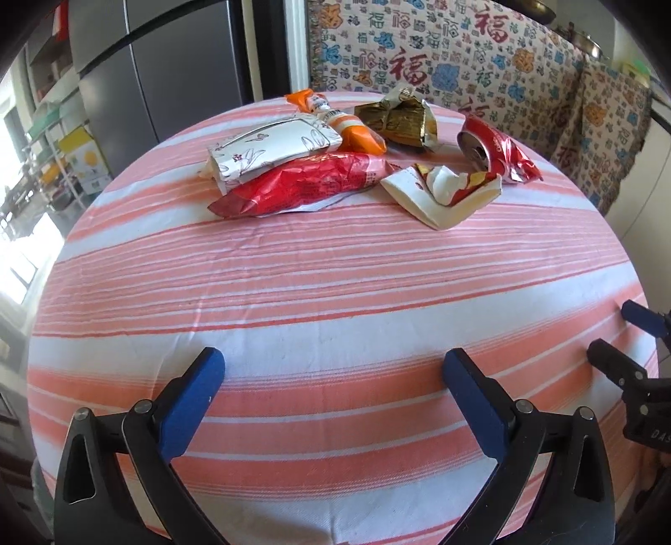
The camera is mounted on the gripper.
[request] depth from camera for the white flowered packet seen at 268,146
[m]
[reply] ~0.15 m
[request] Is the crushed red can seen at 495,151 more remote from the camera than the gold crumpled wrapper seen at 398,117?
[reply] No
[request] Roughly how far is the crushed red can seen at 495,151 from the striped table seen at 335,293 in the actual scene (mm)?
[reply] ~186 mm
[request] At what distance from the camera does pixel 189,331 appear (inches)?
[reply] ~5 in
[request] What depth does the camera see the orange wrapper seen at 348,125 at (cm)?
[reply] ~18 cm
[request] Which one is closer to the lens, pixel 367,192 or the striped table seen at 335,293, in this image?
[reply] The striped table seen at 335,293
